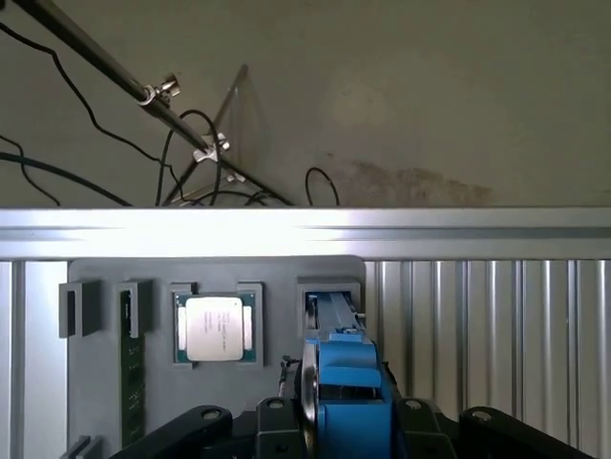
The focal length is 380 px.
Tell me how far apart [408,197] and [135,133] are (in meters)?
0.83

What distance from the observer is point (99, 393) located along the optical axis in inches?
10.14

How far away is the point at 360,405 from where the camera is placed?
10.5 cm

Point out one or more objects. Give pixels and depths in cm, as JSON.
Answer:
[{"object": "memory stick", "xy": [131, 369], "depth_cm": 24.2}, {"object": "square CPU chip", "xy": [214, 327], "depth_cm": 24.6}]

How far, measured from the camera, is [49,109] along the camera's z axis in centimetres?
111.8

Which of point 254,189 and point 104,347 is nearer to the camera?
point 104,347

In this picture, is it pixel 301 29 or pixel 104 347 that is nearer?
pixel 104 347

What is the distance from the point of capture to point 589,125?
43.74 inches

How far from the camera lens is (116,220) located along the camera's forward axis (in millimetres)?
268

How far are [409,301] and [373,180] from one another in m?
0.86

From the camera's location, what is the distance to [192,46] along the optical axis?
1.12 meters

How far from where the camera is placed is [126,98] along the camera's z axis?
3.672ft

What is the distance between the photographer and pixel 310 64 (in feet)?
3.67

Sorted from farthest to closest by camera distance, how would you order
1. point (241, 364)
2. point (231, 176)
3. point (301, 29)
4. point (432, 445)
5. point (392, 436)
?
point (301, 29)
point (231, 176)
point (241, 364)
point (392, 436)
point (432, 445)

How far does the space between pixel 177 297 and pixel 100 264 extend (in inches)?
2.47

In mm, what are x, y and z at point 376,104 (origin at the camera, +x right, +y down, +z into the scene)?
(214, -384, 1115)

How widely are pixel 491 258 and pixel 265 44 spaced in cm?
106.3

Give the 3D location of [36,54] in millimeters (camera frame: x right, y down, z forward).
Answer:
(-810, -543, 1123)
